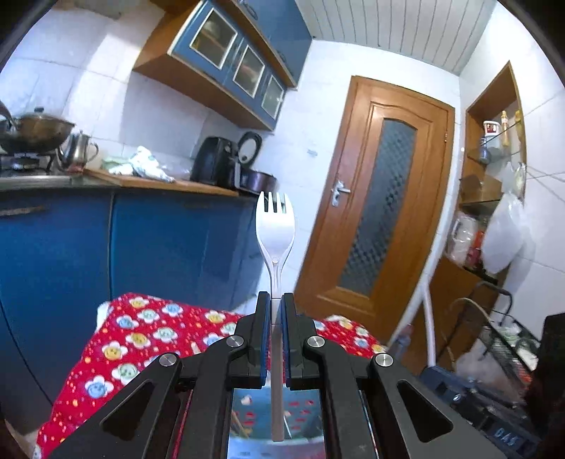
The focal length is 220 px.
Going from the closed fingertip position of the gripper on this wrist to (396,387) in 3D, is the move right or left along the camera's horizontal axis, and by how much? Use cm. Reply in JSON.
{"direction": "right", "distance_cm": 3.8}

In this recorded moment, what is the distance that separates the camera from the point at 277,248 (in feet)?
0.439

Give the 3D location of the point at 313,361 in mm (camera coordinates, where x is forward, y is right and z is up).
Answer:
(72, 13, -45)

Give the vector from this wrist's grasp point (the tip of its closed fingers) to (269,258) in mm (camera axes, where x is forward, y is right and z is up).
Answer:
(0, -5, 25)

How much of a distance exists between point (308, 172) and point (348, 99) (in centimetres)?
66.8

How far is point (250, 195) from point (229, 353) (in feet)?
3.999

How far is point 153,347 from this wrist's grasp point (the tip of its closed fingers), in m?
0.269

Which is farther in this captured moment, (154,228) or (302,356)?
(154,228)

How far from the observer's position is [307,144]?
1.474 m

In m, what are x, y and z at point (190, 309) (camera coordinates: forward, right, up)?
(0.401, -0.175, -0.135)

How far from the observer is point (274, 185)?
58.83 inches

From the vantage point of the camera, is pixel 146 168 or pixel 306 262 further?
pixel 306 262

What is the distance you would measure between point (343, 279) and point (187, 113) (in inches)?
59.54

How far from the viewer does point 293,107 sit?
4.799 feet

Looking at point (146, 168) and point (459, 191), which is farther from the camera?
point (459, 191)

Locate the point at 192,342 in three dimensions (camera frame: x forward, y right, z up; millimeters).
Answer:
(315, -141, -167)

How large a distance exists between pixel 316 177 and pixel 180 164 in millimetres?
922

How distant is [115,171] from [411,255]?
1659mm

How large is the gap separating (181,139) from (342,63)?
1.393 meters

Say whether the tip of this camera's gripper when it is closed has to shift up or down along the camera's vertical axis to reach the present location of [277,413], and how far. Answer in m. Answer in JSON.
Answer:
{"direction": "down", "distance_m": 0.061}

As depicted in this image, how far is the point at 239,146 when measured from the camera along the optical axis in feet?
4.463

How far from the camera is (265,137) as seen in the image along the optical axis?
1.569 meters

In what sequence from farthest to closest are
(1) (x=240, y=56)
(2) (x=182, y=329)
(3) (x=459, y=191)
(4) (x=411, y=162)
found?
(4) (x=411, y=162), (3) (x=459, y=191), (1) (x=240, y=56), (2) (x=182, y=329)

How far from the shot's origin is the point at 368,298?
1448 millimetres

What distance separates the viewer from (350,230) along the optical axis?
4.700ft

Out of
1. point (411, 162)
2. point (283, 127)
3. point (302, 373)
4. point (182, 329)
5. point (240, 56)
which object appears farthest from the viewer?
point (283, 127)

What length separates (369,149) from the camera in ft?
4.311
